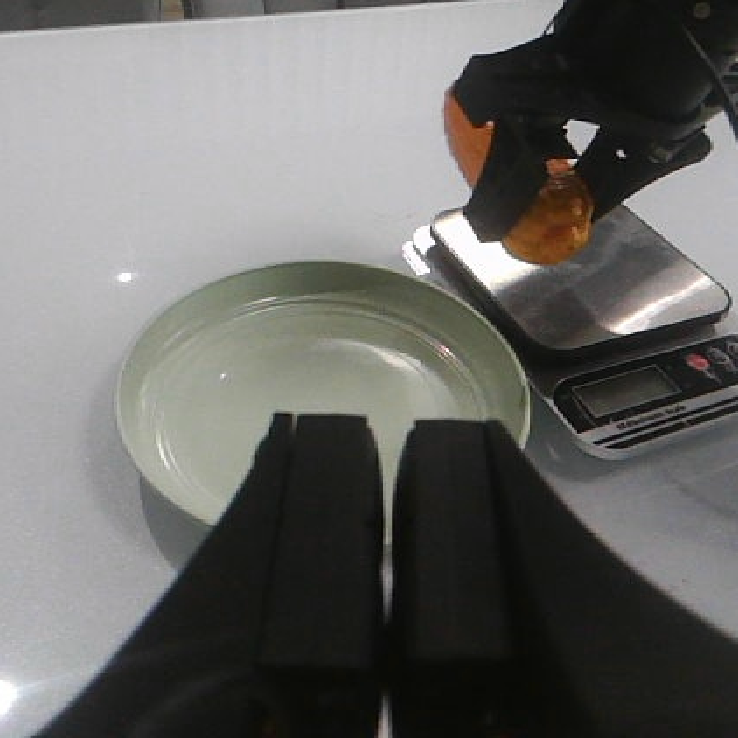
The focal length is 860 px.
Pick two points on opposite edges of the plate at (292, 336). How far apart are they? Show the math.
Actual size ≈ 19.3 cm
Opposite edges: (118, 408), (517, 364)
Size in the image = √((517 − 118)² + (408 − 364)²) = 401 px
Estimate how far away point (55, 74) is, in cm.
74.5
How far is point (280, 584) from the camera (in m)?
0.080
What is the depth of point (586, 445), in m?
0.402
